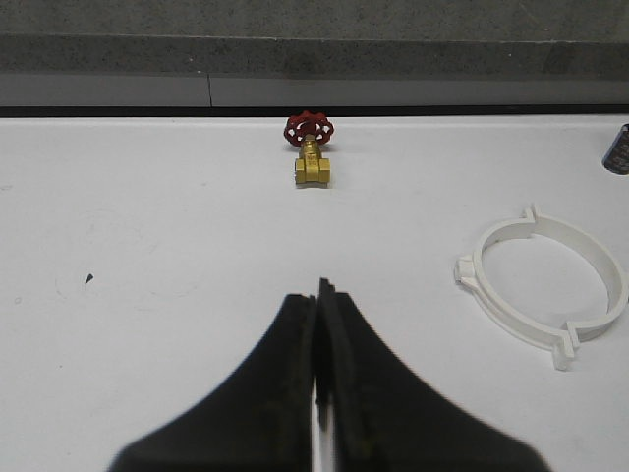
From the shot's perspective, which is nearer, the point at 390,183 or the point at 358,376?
the point at 358,376

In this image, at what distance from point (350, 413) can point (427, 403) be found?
12 mm

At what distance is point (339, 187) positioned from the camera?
484mm

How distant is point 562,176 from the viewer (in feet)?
1.665

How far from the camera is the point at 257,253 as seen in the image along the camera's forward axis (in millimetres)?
417

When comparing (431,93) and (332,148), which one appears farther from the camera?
(431,93)

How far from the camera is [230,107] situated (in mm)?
564

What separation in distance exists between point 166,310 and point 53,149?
248mm

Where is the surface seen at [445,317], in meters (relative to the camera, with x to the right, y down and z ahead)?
(0.102, 0.081, 0.379)

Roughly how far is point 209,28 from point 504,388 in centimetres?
42.8

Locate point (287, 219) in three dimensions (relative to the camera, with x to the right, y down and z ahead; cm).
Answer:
(-2.6, 0.5, 44.7)

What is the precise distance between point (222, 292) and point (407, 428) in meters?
0.335

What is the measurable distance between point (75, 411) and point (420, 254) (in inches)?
11.28

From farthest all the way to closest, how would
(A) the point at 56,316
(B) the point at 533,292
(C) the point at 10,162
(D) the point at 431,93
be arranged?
(D) the point at 431,93 > (C) the point at 10,162 > (B) the point at 533,292 > (A) the point at 56,316

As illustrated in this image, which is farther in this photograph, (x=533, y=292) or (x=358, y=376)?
(x=533, y=292)

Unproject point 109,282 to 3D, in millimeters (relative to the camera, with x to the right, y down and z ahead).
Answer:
(-164, 55, 388)

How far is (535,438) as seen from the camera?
1.039ft

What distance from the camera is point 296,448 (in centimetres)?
6.0

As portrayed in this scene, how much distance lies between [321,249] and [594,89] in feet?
1.324

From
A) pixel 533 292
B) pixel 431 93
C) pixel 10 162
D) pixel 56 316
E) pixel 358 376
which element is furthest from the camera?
pixel 431 93

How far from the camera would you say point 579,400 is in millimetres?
335

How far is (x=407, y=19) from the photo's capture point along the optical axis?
53.9 centimetres

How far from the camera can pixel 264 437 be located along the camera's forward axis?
2.41 inches
